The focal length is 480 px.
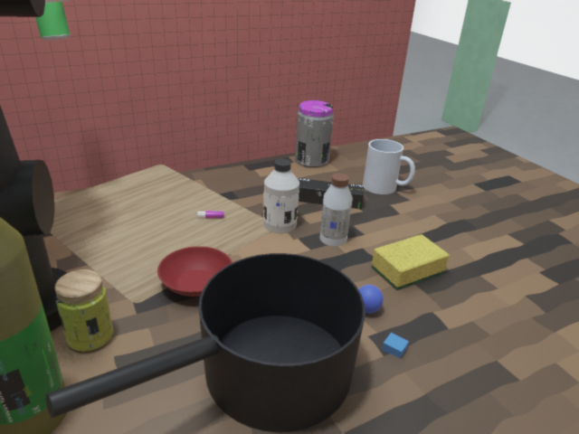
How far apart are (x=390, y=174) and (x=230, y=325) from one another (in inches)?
21.18

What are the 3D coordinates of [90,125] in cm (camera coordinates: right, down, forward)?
(-51.7, -23.9, 125.3)

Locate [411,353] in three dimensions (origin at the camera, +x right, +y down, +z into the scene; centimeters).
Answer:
(17.1, 19.1, 67.4)

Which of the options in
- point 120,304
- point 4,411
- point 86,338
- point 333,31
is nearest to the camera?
point 4,411

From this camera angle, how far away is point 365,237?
3.026 ft

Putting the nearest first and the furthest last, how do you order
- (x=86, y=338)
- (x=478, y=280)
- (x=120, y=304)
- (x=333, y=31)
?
(x=86, y=338), (x=120, y=304), (x=478, y=280), (x=333, y=31)

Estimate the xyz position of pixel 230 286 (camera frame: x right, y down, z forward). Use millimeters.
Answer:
(-80, 94, 653)

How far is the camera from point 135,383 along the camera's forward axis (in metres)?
0.46

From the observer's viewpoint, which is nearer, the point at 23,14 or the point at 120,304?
the point at 23,14

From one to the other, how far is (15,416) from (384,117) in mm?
1476

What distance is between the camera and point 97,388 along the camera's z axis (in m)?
0.44

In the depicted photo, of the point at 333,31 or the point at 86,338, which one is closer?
the point at 86,338

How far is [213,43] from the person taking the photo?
4.265 feet

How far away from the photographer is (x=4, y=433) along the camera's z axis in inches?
20.20

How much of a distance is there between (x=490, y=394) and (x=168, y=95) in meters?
1.07

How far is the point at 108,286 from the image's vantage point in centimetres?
76.4

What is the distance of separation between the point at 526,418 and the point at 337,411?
0.23 metres

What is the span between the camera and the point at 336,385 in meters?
0.55

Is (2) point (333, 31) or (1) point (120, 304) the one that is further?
(2) point (333, 31)

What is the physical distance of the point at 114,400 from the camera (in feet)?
1.92

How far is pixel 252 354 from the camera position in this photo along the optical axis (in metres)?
0.65

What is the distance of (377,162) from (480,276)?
1.097ft

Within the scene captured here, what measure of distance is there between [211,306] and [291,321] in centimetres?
14.1
